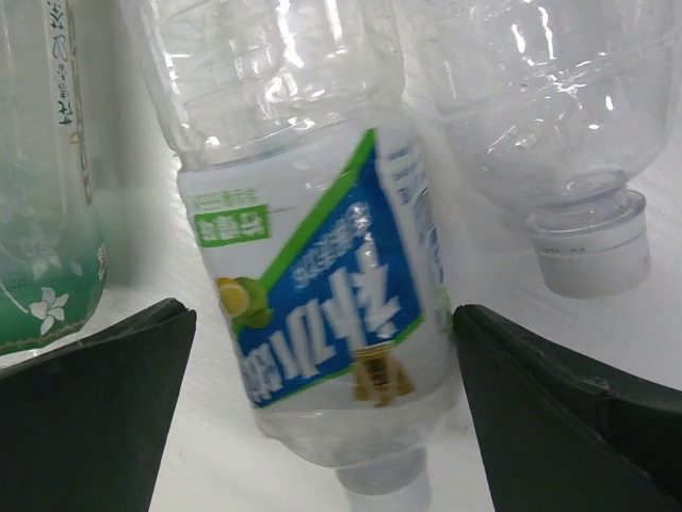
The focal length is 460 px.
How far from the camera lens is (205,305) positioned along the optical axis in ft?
0.619

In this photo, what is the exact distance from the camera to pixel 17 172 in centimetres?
12.9

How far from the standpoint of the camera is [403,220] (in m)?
0.114

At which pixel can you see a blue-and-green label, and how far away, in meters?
[327, 268], 0.113 meters

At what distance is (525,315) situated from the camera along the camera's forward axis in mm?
182

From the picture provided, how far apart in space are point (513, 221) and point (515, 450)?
0.304 ft

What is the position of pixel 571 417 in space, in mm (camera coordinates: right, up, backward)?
(40, -28, -80)

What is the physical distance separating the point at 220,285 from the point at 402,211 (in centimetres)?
5.1

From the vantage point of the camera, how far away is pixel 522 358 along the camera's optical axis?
9.8 cm

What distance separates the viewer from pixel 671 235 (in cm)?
17.0

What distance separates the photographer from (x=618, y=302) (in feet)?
0.584

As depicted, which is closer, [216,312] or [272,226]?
[272,226]

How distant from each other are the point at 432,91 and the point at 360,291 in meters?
0.086

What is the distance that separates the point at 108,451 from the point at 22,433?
0.030 metres

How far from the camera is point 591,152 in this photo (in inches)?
4.77

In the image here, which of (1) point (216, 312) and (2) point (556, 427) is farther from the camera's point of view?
(1) point (216, 312)

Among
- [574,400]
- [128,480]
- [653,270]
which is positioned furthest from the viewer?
[653,270]

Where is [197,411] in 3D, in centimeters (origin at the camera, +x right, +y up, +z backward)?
(-6.4, -6.9, -20.3)
